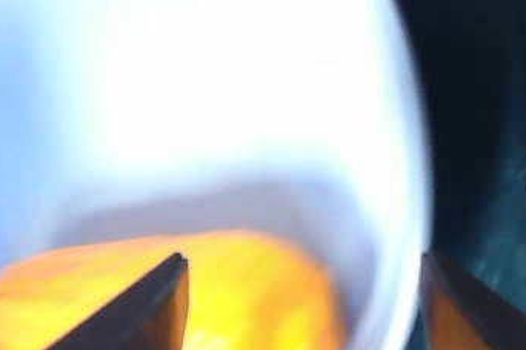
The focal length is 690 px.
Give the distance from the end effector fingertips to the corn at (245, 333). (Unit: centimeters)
3.9 centimetres
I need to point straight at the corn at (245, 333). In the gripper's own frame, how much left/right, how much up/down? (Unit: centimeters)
left: 1.4 centimetres and down: 3.0 centimetres
